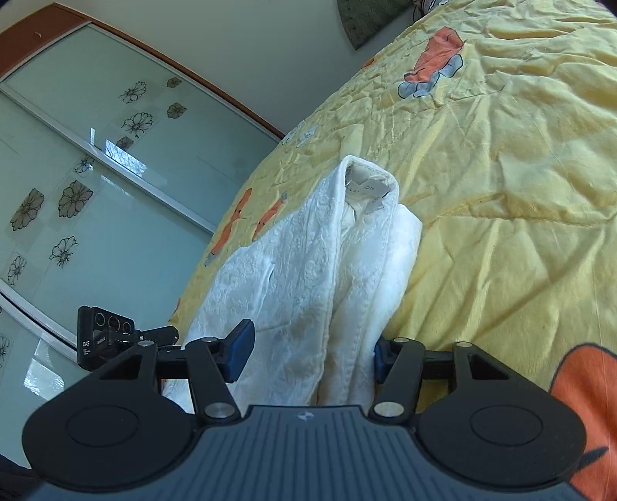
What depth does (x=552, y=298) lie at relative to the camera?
0.246 feet

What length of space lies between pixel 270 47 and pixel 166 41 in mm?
679

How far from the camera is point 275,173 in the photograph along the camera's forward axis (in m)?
0.615

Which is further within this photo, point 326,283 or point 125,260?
point 125,260

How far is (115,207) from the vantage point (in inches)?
40.50

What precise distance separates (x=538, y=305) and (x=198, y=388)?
114mm

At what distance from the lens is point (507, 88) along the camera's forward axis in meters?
0.138

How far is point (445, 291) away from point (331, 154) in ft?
0.963

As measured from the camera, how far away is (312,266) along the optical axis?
132 millimetres

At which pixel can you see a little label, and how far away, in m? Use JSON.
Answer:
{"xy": [366, 189], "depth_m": 0.141}

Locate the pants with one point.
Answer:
(304, 278)

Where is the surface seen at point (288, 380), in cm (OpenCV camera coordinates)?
(-0.7, 5.3, 11.8)

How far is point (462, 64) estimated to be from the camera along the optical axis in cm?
20.4

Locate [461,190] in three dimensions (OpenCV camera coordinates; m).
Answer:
(0.089, -0.039, 0.145)

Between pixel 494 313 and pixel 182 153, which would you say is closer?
pixel 494 313

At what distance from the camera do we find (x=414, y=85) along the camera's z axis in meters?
0.263

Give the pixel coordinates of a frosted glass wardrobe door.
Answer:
(96, 173)

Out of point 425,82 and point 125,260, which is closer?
point 425,82

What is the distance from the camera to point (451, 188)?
0.152 m

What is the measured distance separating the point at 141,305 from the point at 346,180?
3.655ft
